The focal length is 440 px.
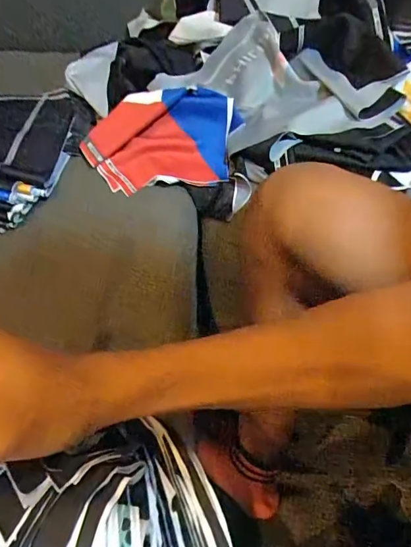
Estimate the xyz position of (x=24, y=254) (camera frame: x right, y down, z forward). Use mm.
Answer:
(-185, -19, 443)

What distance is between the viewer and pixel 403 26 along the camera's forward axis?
49.7cm

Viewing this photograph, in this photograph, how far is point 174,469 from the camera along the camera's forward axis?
0.911ft

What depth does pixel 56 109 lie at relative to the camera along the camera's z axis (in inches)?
20.58

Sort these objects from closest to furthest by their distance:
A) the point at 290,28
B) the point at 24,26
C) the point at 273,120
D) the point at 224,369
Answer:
the point at 224,369
the point at 273,120
the point at 290,28
the point at 24,26

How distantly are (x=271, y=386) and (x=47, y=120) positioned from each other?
420 millimetres

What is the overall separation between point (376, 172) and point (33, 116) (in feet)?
1.280

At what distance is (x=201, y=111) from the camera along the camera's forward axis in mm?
504

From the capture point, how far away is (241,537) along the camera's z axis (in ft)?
1.919

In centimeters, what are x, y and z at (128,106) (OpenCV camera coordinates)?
(-9.2, -20.0, 52.0)

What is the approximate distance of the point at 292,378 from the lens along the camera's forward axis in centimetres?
24.8

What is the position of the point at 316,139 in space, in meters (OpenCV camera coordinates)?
(0.120, -0.144, 0.470)

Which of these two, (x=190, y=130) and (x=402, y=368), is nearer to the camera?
(x=402, y=368)

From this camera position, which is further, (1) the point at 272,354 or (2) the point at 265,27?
(2) the point at 265,27

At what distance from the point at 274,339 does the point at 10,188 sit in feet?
1.061

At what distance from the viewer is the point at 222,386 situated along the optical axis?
238 millimetres

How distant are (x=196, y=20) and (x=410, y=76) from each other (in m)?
0.290

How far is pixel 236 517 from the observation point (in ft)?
1.955

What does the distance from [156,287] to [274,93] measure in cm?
28.5

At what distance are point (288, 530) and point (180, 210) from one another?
462 millimetres

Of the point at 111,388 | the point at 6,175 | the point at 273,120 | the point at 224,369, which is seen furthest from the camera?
the point at 273,120

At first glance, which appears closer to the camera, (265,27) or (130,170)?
(130,170)

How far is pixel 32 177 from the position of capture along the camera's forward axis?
44.9cm
